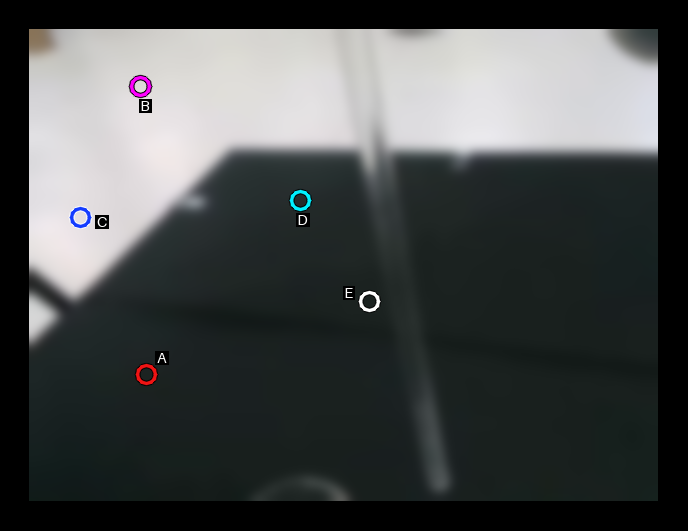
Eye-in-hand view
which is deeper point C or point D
point C
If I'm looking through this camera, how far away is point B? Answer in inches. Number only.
140.2
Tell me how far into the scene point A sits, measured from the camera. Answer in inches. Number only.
21.2
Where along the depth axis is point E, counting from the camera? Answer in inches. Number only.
22.5
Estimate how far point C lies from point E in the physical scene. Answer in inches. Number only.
83.8
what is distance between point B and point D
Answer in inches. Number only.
125.7
